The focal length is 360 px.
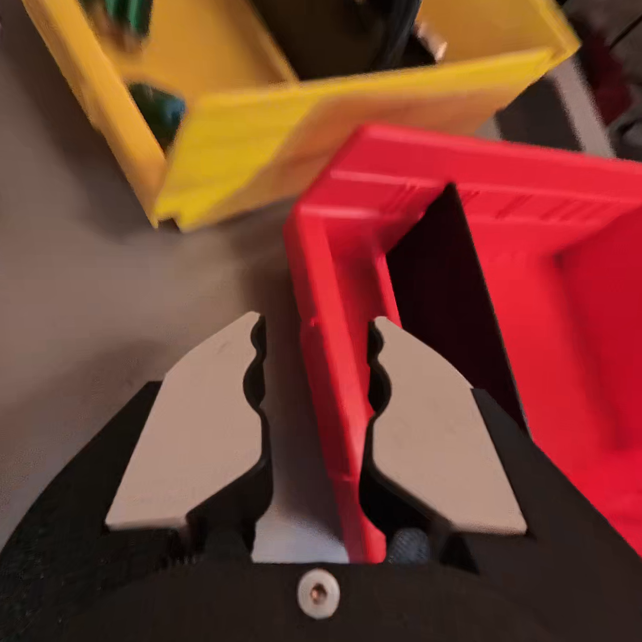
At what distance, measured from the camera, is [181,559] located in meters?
0.061

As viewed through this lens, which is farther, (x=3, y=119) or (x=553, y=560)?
(x=3, y=119)

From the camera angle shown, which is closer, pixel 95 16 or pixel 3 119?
pixel 3 119

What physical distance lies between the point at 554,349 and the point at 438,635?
1.066 ft

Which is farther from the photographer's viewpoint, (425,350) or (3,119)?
(3,119)

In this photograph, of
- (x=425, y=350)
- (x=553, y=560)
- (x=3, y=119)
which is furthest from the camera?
(x=3, y=119)

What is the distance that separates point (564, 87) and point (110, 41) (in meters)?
0.500

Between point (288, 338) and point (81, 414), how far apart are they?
11.5 cm

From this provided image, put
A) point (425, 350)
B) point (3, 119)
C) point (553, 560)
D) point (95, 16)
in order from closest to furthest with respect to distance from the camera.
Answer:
point (553, 560) → point (425, 350) → point (3, 119) → point (95, 16)

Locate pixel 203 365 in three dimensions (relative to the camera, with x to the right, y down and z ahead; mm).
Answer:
(-32, 13, 98)

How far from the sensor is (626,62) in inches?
97.40

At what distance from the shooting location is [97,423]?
172 millimetres

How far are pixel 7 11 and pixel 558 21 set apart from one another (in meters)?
0.343

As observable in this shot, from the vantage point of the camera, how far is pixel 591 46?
5.555 feet

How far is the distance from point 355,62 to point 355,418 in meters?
0.216

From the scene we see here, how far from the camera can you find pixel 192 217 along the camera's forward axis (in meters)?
0.204

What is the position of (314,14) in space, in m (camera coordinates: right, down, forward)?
(-0.004, -0.195, 0.244)

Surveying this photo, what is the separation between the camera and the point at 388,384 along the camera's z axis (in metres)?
0.094

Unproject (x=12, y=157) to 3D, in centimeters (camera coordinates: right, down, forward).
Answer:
(-16.4, -8.5, 19.7)

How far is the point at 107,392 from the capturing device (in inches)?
7.02

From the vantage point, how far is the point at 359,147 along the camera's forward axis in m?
0.162

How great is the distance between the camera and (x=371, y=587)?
4.8 cm

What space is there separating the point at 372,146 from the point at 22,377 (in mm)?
192
